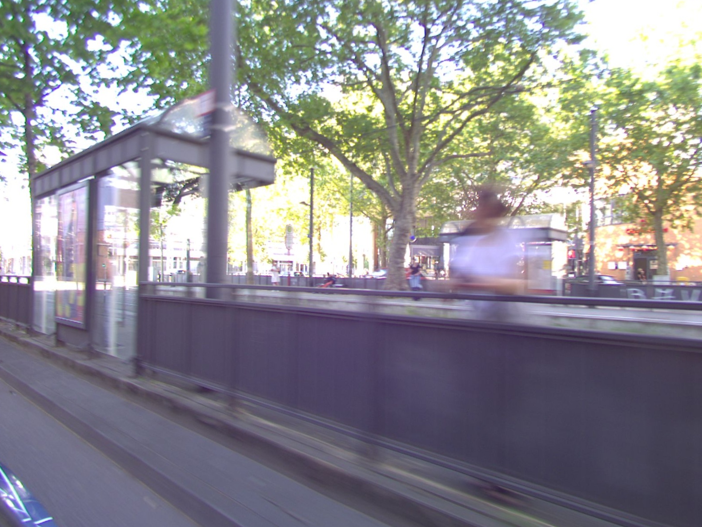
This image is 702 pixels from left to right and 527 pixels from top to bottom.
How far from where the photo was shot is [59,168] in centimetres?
651

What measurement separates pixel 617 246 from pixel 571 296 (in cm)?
5389

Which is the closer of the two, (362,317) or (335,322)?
(335,322)

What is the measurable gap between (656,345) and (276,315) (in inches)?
363

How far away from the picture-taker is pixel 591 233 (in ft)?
48.5

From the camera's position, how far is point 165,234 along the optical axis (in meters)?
30.8

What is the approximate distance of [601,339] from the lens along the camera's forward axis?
8.95 metres

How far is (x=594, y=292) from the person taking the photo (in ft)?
5.86

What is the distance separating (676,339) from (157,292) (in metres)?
9.60

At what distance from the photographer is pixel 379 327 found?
10.5 meters

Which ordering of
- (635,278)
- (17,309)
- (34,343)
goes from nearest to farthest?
(34,343)
(17,309)
(635,278)

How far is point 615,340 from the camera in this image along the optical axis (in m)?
8.74

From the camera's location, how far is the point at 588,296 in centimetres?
175

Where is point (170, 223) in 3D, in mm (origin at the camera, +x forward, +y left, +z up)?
(37129, 15003, 3266)

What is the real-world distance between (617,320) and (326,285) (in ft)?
31.7

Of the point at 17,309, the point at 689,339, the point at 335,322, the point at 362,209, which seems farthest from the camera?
the point at 362,209

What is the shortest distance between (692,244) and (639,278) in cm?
3895

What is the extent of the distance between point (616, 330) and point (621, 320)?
1.24ft

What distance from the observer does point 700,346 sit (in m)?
8.01

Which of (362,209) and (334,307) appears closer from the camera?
(334,307)

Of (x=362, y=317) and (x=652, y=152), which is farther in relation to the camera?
(x=652, y=152)

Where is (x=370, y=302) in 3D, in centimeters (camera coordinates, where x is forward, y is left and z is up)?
(1494, -65, -129)

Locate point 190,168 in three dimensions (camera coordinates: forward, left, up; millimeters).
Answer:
(6592, 2378, 1357)
